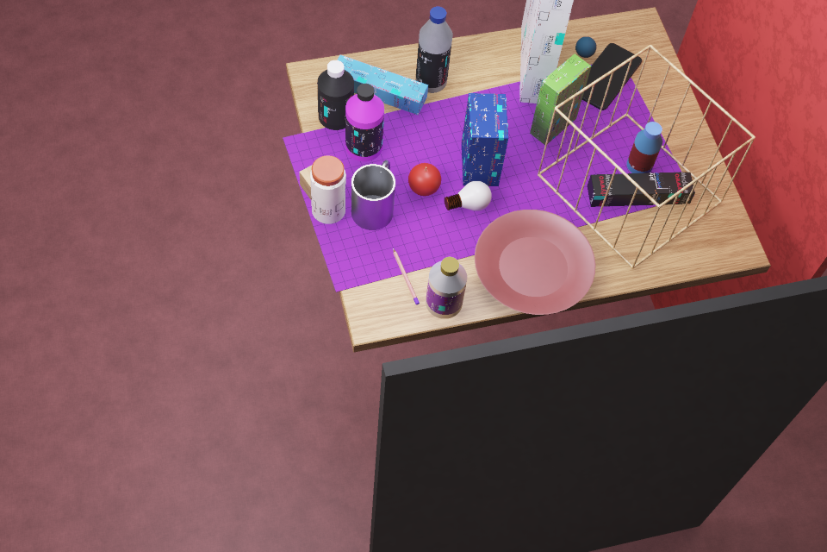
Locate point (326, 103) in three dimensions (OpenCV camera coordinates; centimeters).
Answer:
(-15.9, -31.5, 212.1)

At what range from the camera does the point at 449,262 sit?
6.249 feet

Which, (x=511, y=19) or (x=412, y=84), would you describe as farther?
(x=511, y=19)

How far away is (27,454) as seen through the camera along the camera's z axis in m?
2.70

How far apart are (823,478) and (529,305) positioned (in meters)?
1.18

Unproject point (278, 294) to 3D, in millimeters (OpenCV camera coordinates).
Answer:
(-343, 47, 2942)

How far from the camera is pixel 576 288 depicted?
202.6cm

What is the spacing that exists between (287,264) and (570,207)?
3.493ft

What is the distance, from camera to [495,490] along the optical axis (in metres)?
2.08

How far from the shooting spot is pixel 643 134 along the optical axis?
82.53 inches

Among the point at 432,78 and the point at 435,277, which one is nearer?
the point at 435,277

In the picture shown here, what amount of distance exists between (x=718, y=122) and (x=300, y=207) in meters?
1.15

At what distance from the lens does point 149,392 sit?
279.2 centimetres

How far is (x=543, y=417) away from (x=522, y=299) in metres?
0.28

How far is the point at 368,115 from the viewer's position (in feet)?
6.71

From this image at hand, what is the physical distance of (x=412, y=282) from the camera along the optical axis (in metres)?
2.03

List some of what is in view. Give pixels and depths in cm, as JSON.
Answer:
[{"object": "bottle", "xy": [334, 95], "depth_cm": 209.6}]
